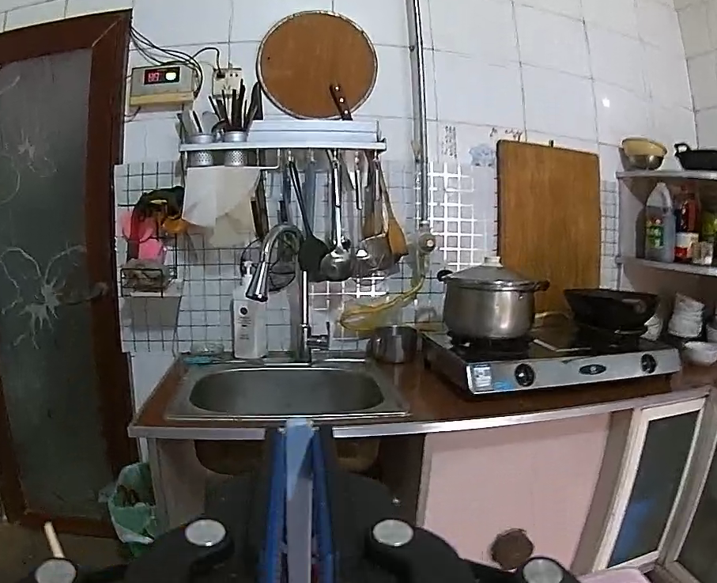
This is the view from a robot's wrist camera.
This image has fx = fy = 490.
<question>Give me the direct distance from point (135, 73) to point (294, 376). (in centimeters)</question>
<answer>It's about 103.6 cm.</answer>
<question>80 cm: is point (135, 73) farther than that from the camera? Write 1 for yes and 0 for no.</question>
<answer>1</answer>
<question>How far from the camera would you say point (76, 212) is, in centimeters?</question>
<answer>Maybe 134.5 cm.</answer>
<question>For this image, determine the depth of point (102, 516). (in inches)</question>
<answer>58.2 in.</answer>
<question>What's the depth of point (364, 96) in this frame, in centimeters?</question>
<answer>143.5 cm or so.</answer>
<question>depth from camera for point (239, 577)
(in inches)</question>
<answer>It's roughly 2.5 in from the lens.</answer>
